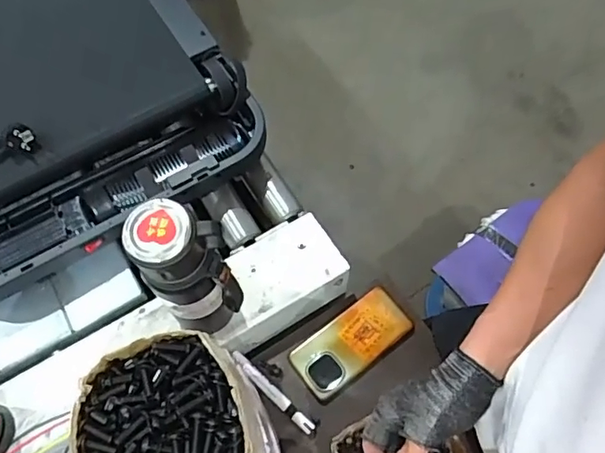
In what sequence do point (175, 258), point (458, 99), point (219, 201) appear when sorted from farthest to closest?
point (458, 99) → point (219, 201) → point (175, 258)

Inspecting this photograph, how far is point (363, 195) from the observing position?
158.1 cm

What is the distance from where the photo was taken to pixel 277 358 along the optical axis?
2.303ft

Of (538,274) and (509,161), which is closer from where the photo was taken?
(538,274)

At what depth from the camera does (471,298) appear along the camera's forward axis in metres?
1.148

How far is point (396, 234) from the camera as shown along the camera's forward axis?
1.539 m

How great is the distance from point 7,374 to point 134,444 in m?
0.323

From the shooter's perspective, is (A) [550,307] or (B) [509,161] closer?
(A) [550,307]

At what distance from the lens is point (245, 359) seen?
2.282 ft

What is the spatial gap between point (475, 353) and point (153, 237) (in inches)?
12.11

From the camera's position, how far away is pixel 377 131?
64.88 inches

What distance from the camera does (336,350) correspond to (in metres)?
0.698

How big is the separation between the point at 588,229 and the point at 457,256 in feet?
2.286

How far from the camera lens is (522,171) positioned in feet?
5.369

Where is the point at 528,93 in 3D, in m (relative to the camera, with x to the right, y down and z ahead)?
(0.778, -0.458, 1.790)

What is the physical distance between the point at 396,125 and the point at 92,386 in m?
1.352

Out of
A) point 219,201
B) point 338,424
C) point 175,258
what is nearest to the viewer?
point 175,258

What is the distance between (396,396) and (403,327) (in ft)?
0.722

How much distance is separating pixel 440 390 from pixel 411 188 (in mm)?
1175

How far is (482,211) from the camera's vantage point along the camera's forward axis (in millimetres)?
1596

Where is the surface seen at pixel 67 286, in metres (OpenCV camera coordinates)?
(-0.310, 0.080, 0.688)

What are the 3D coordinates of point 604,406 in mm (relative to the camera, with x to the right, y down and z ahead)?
(203, 121, 349)

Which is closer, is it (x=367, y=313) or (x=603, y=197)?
(x=603, y=197)
